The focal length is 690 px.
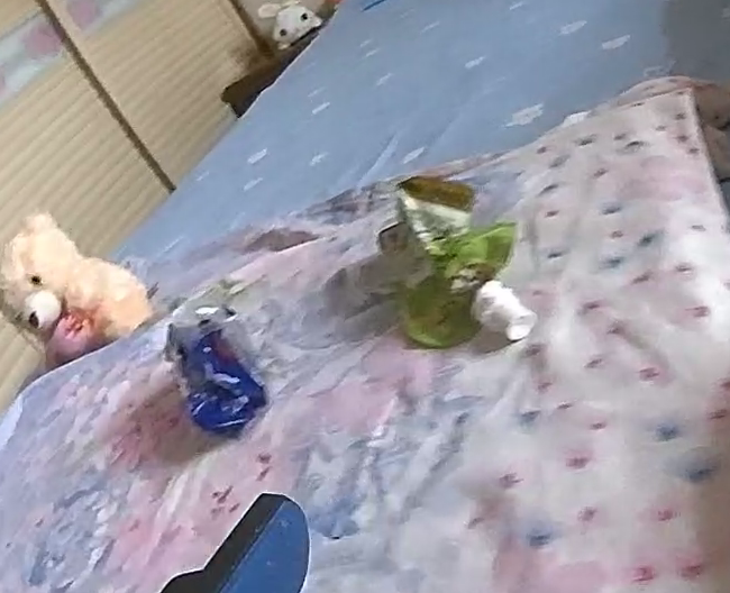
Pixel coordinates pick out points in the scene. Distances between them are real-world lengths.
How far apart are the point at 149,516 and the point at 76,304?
0.416 metres

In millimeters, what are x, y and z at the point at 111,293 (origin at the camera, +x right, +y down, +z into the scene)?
(-296, -4, 764)

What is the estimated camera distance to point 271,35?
2670 mm

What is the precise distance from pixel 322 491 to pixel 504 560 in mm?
109

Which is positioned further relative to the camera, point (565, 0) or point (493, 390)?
point (565, 0)

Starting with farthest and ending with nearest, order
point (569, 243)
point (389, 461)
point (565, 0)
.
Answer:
point (565, 0) → point (569, 243) → point (389, 461)

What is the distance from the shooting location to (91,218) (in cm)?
196.3

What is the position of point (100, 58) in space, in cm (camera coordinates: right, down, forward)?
(-90.8, -75.2, 207.2)

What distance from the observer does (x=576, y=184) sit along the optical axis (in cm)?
37.2

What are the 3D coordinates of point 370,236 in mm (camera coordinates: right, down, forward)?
(3, -41, 478)

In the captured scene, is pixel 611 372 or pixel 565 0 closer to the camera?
pixel 611 372

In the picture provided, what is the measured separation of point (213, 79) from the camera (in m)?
2.502

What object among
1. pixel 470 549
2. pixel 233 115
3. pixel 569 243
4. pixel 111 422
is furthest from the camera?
pixel 233 115

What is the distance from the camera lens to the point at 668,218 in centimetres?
30.1

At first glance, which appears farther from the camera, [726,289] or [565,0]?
[565,0]

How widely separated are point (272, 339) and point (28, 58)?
1.869 m

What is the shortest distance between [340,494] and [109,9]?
2288 mm

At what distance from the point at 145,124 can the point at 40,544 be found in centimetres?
195.4

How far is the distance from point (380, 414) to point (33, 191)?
71.47 inches

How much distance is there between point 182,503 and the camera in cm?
37.2

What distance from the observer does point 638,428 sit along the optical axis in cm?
22.3

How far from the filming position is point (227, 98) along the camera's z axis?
250.7cm

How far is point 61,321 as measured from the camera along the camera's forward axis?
73.5cm
